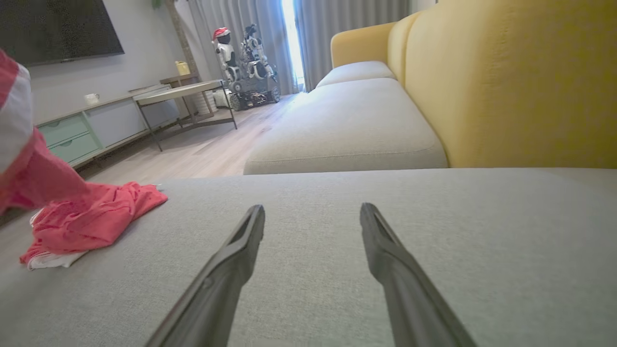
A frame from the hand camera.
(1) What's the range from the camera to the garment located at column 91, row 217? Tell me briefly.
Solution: Approximately 14.1 in.
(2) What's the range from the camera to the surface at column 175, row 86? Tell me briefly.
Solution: Approximately 107.0 in.
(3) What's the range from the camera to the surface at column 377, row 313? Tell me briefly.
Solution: Approximately 7.9 in.
